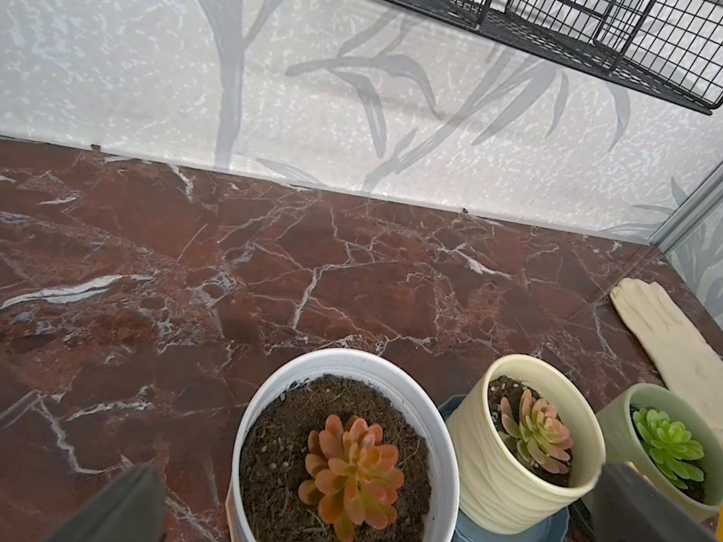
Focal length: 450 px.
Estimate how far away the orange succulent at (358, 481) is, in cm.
26.1
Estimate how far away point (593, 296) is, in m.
0.650
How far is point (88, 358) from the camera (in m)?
0.354
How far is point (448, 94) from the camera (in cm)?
58.7
